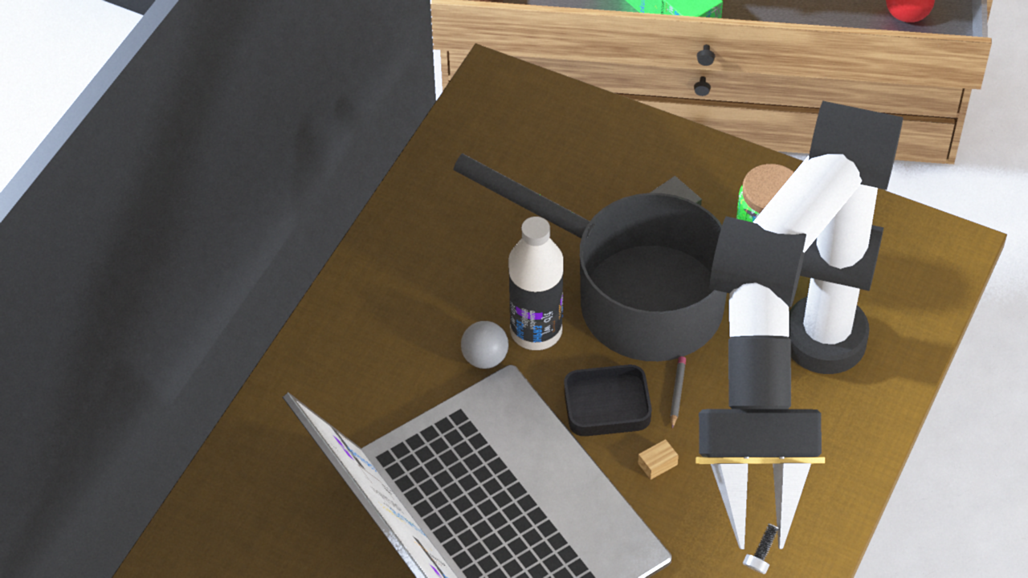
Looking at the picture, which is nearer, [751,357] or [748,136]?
[751,357]

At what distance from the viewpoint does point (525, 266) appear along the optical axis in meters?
2.37

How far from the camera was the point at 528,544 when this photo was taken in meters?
2.32

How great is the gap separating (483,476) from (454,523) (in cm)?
6.6

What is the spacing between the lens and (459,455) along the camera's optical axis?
93.80 inches

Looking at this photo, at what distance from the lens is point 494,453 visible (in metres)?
2.38

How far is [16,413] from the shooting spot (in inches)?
83.89

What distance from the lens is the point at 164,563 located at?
232.2 cm

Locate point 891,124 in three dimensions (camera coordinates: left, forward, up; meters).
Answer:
(-0.351, 2.038, 0.153)

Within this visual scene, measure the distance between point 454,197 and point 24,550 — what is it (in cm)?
67.7

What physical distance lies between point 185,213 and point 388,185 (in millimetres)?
366

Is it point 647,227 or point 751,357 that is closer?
point 751,357

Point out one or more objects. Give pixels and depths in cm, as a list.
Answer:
- block [658, 459]: 237.0 cm
- pot [635, 266]: 254.4 cm

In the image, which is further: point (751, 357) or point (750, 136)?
point (750, 136)

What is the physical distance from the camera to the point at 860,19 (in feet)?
11.02

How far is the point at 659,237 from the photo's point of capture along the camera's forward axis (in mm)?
2549

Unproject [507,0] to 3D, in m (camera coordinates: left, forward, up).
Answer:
(0.011, 3.390, 0.446)

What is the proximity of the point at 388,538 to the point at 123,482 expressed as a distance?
42.7cm
